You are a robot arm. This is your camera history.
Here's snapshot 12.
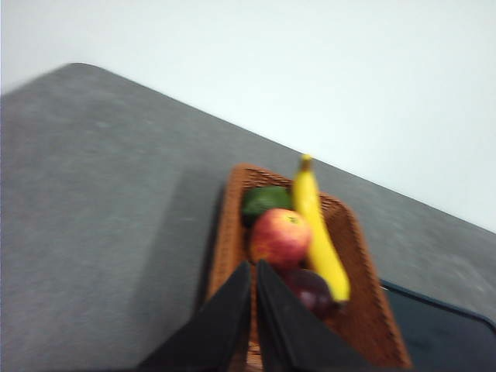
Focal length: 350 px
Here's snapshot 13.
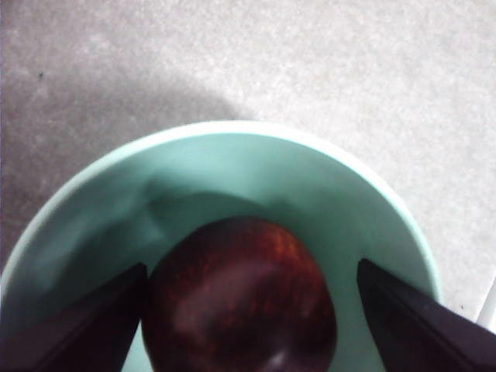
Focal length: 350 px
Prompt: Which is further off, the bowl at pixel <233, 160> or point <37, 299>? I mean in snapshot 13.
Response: The bowl at pixel <233, 160>

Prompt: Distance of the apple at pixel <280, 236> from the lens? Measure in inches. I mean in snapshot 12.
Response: 15.0 in

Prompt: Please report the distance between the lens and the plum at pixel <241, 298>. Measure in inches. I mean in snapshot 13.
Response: 3.7 in

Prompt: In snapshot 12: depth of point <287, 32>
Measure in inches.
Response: 25.8 in

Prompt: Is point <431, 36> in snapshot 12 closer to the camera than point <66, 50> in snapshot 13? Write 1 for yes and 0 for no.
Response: 0

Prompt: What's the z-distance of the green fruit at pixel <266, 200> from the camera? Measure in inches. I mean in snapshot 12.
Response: 17.4 in

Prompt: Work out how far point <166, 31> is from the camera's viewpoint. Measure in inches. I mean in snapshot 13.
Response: 5.8 in

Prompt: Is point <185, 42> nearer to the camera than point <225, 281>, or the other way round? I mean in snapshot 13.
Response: Point <225, 281>

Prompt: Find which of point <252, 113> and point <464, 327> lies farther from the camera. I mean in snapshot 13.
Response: Point <252, 113>

